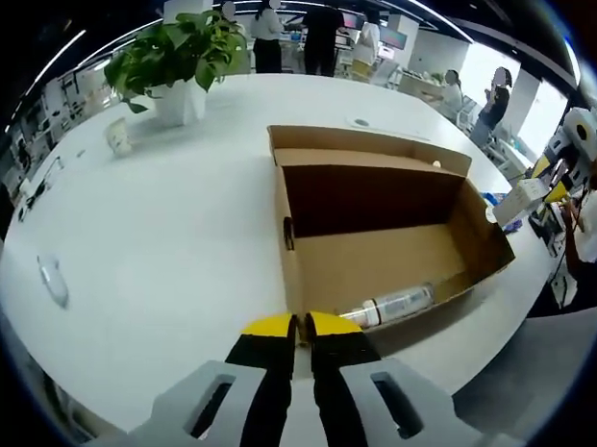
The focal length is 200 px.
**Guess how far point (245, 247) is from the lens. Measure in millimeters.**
It's roughly 233 millimeters from the lens.

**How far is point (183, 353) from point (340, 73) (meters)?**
Straight line: 3.646 meters.

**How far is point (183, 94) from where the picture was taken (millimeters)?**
342 millimeters.

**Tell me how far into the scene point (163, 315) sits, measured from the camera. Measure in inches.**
I'd estimate 6.7 inches.

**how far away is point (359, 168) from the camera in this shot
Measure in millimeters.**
205 millimeters from the camera.

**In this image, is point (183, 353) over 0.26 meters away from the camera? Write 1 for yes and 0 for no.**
0

